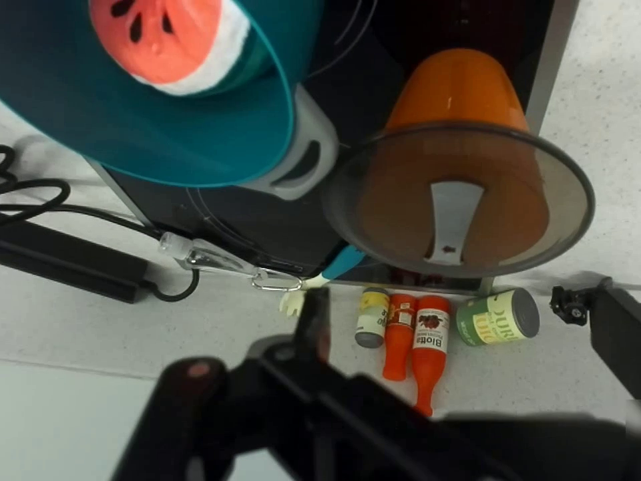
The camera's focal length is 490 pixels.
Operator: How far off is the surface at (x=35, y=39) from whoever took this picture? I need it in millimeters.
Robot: Around 197 mm.
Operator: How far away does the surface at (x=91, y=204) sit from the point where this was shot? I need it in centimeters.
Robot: It's roughly 44 cm from the lens.
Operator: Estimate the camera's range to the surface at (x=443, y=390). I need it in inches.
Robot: The camera is 18 in from the surface at (x=443, y=390).
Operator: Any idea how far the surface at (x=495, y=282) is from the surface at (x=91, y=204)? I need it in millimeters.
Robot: Roughly 357 mm.
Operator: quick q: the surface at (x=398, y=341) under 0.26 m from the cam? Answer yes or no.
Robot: No.
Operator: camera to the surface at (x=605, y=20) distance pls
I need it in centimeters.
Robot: The camera is 20 cm from the surface at (x=605, y=20).
